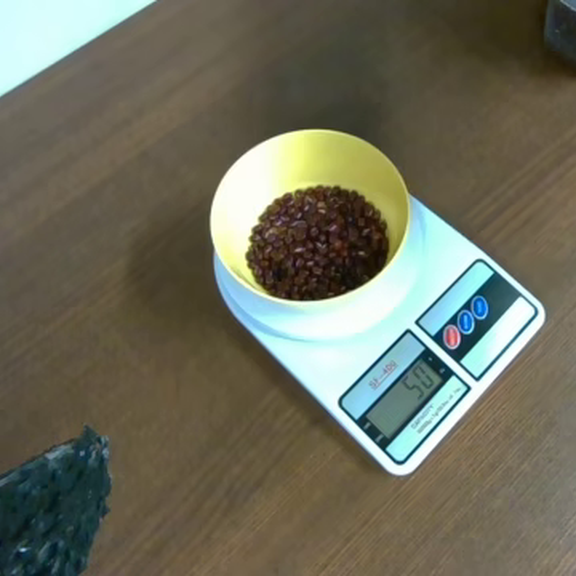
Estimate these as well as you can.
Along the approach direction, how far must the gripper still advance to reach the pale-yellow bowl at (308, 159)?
0.279 m.
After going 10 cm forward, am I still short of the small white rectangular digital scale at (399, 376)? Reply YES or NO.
YES.
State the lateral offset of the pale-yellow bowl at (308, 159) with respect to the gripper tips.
Left by 0.032 m.
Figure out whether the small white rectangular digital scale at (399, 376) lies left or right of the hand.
Right.
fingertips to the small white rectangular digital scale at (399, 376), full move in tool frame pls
Right by 0.028 m, down by 0.125 m and forward by 0.204 m.
